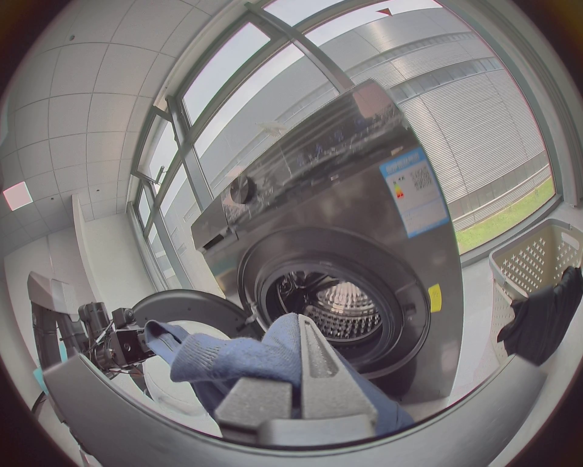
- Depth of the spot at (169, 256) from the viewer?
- approx. 85.3 inches
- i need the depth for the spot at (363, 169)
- approx. 7.8 inches
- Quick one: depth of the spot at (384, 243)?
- approx. 8.5 inches
